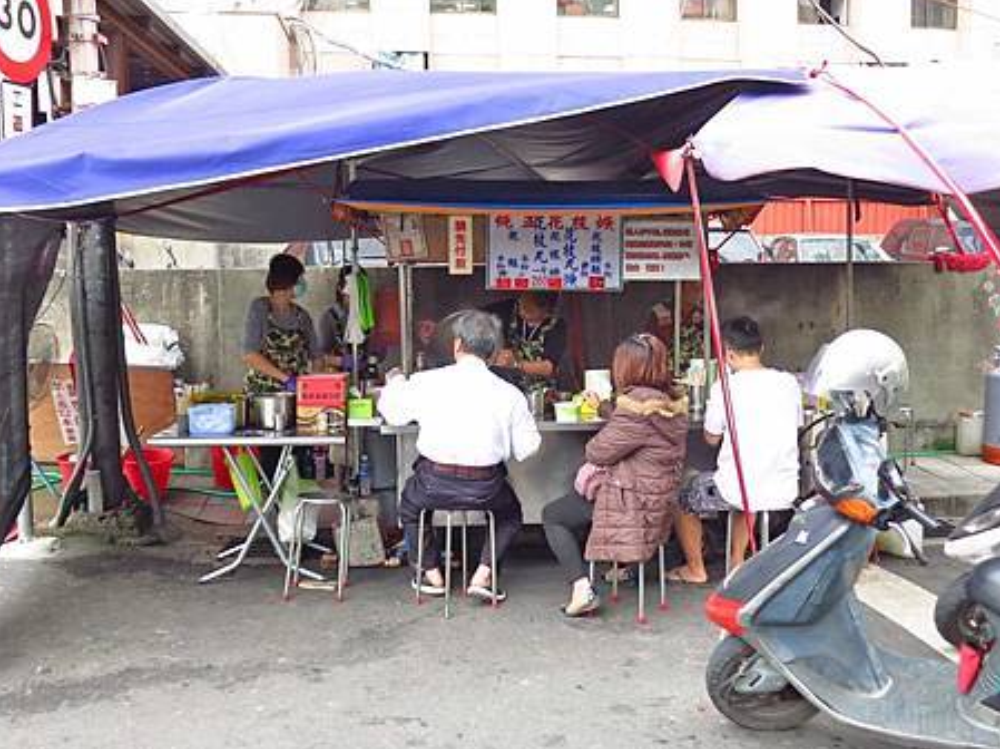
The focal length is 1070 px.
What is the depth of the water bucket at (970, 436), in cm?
801.6
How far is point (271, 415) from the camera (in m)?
5.555
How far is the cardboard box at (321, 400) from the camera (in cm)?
550.8
